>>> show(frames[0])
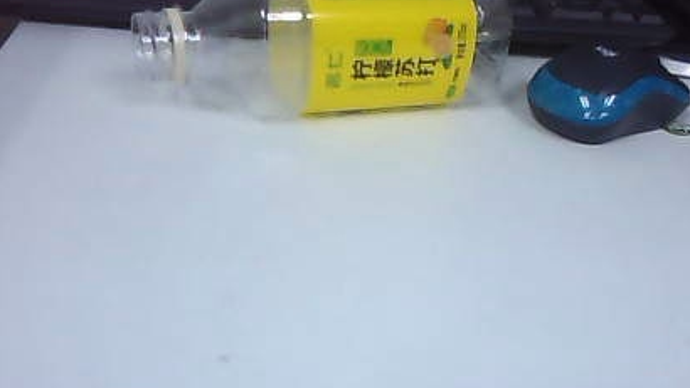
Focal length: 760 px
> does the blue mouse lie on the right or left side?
Right
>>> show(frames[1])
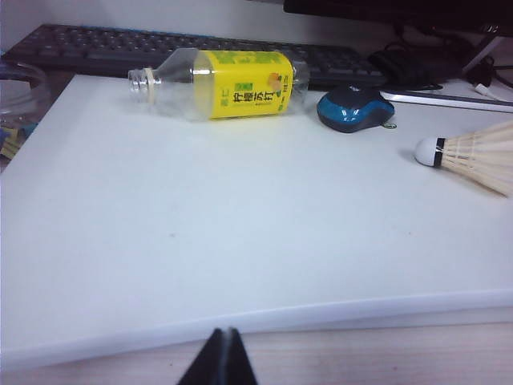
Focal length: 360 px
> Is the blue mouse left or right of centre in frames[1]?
Right
